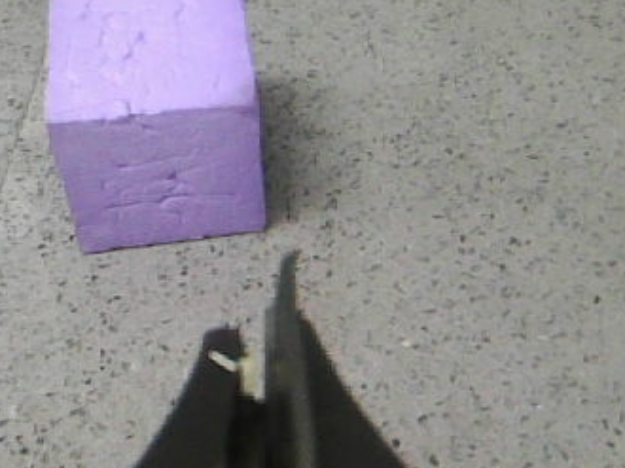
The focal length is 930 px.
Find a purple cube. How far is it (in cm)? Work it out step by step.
Position in the image: (150, 105)
Endpoints: (48, 119), (257, 103)
Span in the image = sqrt((257 - 48)^2 + (119 - 103)^2) = 210 px
Physical span ≈ 5.7 cm
Depth = focal length * physical span / span in the image = 930 * 5.7 / 210 = 25.2 cm
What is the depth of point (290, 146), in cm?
31.9
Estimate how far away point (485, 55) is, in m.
0.344
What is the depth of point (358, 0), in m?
0.369
